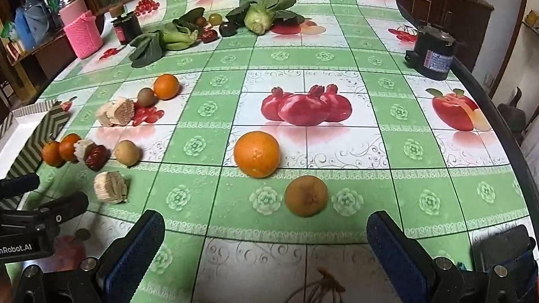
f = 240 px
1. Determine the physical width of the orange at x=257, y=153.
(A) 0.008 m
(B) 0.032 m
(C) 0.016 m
B
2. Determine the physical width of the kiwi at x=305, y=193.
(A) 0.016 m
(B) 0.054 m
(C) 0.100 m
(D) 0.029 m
D
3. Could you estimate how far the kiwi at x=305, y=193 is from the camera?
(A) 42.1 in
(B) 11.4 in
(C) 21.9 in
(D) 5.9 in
D
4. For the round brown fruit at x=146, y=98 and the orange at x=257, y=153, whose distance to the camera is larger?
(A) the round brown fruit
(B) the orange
A
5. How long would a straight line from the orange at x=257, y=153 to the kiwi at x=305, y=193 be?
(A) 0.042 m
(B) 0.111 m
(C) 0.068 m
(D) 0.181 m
A
